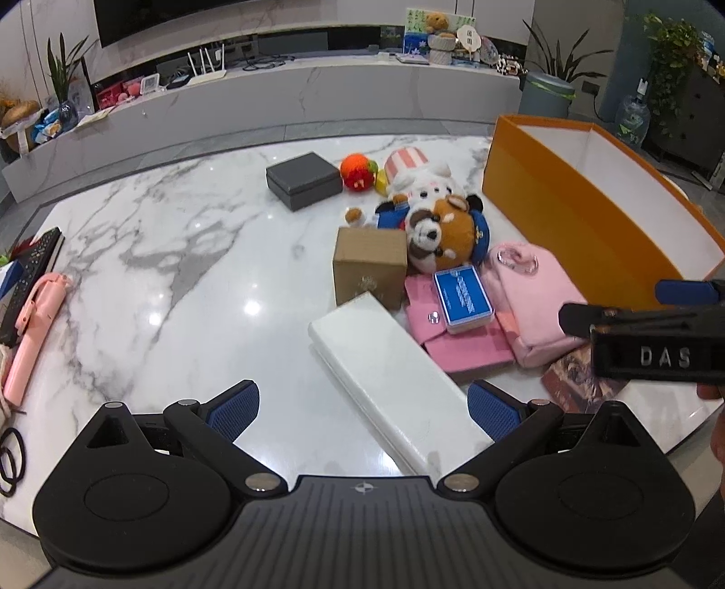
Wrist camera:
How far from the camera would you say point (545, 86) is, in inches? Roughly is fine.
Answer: 43 in.
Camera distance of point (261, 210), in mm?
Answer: 393 mm.
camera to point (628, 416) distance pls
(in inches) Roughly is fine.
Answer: 3 in.
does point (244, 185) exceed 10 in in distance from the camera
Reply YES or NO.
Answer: YES.
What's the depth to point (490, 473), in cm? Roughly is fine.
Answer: 6 cm.
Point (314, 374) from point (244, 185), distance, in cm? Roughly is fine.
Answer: 30 cm.
